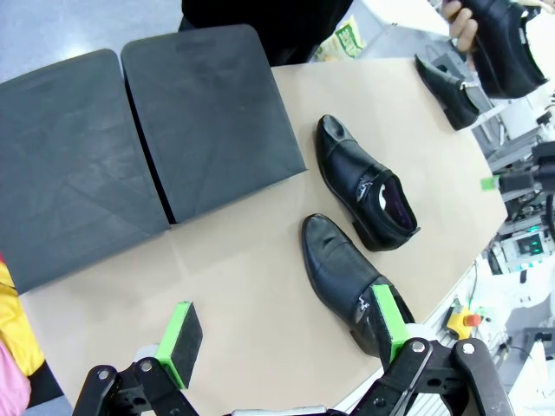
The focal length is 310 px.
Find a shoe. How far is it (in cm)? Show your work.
Position in the image: (362, 184)
Edges: (336, 197), (384, 167)
Span in pixels = √((384 - 336)² + (197 - 167)²) = 57 px
Real span ≈ 10.0 cm
Depth = focal length · real span / span in pixels = 310 · 10.0 / 57 = 54.4 cm
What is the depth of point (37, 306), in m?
0.32
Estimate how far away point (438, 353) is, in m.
0.09
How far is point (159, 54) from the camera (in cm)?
35.9
